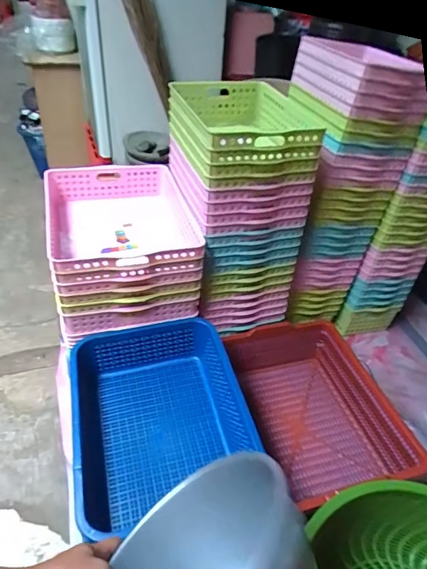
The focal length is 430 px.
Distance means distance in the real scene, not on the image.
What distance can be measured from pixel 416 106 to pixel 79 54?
1.837 m

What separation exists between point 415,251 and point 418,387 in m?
0.323

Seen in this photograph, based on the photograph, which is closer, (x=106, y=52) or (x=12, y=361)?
(x=12, y=361)

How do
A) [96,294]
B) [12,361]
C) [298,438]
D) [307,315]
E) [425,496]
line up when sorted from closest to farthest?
[425,496] → [96,294] → [298,438] → [307,315] → [12,361]

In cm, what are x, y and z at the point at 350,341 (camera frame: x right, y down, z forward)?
(36.1, 15.0, 112.3)

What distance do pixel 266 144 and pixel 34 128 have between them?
192.0cm

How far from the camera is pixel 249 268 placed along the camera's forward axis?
849 millimetres

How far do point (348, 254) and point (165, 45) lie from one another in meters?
1.505

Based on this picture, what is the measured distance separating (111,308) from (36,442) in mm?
764

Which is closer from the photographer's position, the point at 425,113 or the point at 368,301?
the point at 425,113

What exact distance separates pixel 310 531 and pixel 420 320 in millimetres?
837

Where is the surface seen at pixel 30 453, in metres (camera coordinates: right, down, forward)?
(-0.540, 0.498, 1.257)

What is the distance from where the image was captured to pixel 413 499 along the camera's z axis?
558 millimetres

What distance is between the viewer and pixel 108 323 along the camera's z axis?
2.605 feet

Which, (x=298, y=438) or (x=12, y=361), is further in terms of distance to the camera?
(x=12, y=361)

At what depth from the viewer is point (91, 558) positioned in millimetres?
359

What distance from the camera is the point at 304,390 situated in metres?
0.950

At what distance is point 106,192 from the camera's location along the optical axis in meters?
0.973

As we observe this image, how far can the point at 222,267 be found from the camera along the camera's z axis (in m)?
0.829

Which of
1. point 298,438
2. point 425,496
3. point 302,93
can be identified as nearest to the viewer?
point 425,496

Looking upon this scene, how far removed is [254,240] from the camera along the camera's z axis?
817 mm

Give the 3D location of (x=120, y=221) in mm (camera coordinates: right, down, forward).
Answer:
(-227, -154, 1037)

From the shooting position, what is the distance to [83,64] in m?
2.208
